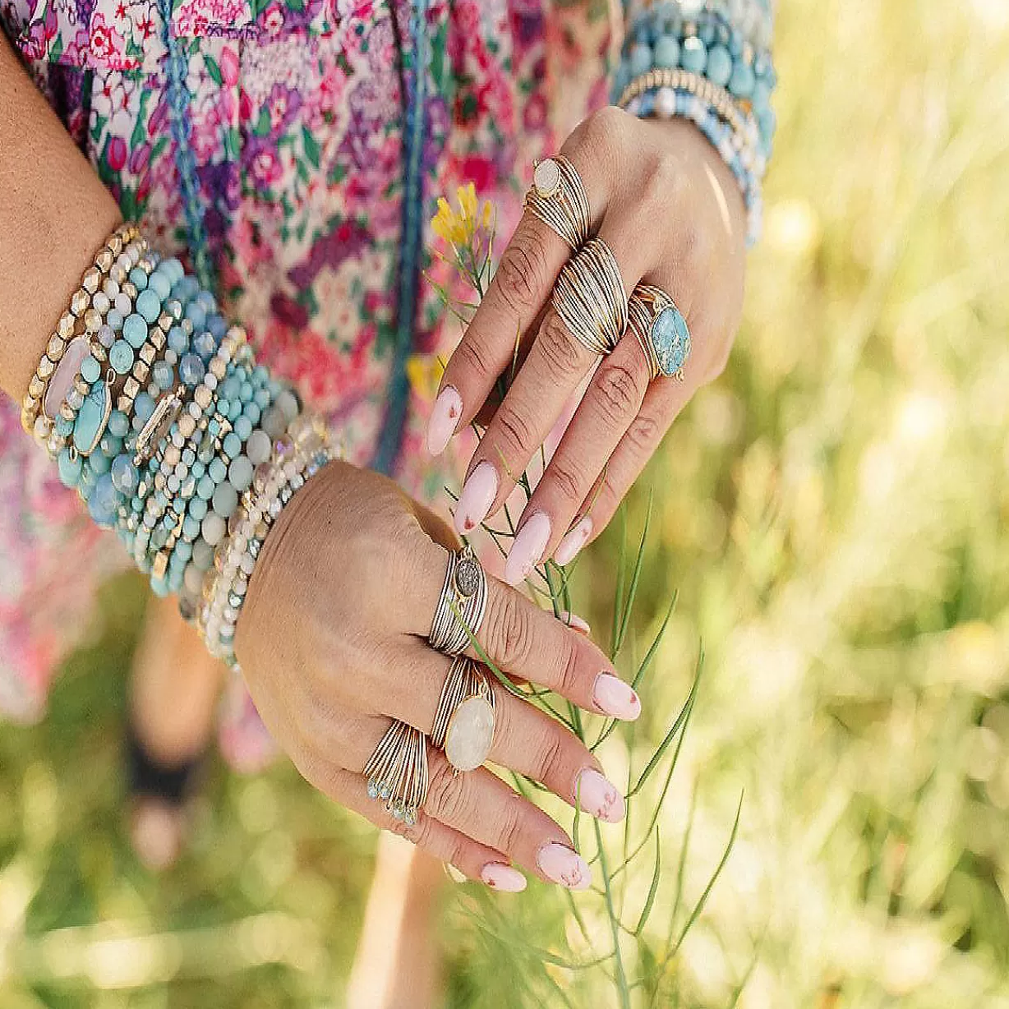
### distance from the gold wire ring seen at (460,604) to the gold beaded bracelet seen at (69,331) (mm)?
109 mm

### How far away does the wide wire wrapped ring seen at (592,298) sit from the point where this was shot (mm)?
389 mm

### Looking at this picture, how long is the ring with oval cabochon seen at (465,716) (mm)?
26 mm

